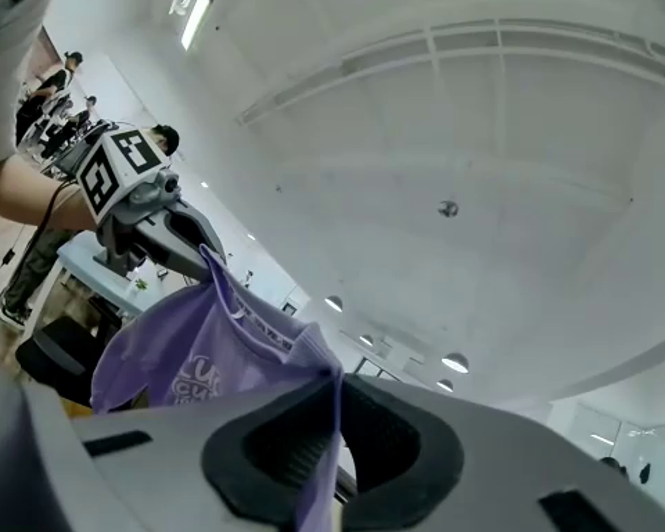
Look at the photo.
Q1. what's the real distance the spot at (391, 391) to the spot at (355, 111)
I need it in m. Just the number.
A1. 2.81

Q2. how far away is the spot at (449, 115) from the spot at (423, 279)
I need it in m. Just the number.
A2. 2.63

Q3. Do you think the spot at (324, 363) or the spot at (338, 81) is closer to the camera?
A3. spot at (324, 363)

